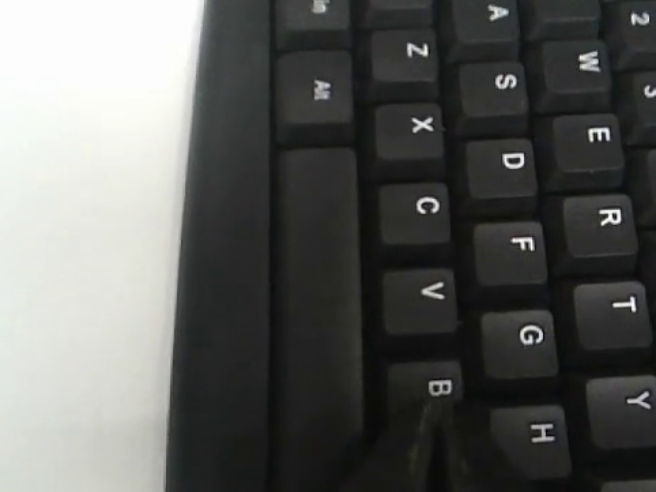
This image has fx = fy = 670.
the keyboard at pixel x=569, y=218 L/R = Right
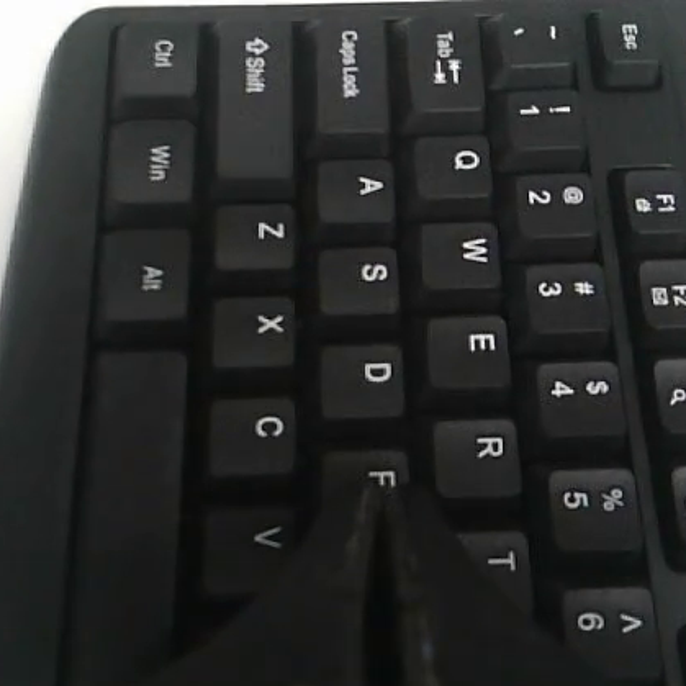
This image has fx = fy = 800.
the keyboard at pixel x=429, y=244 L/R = Right
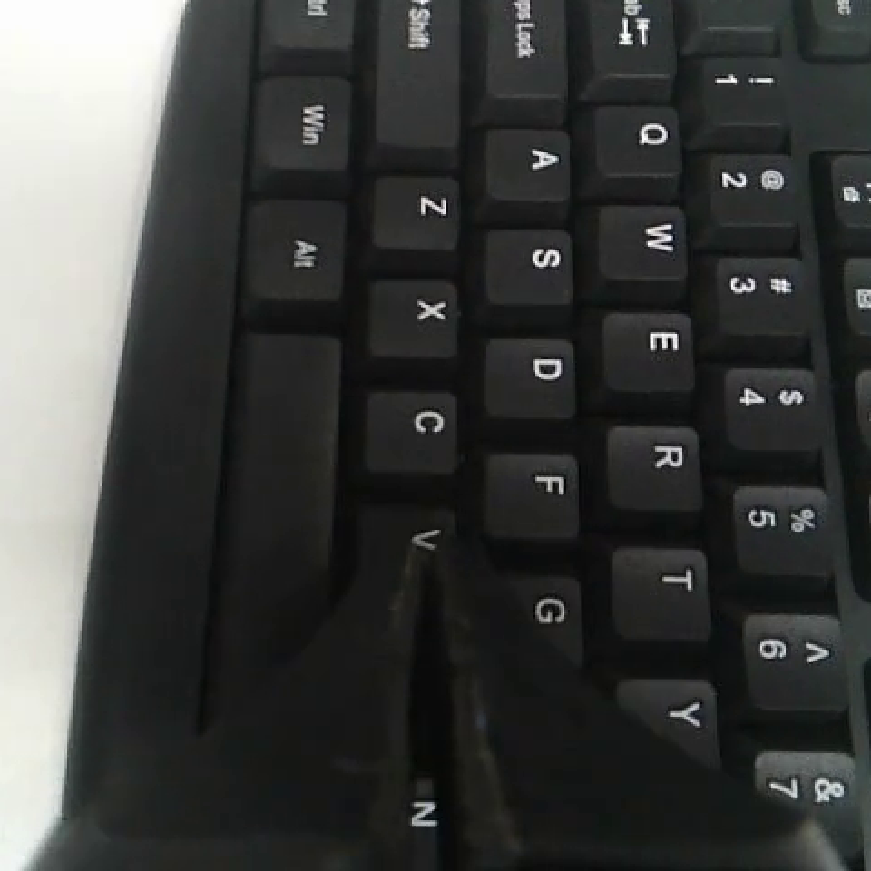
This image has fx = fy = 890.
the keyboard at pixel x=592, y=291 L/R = Right
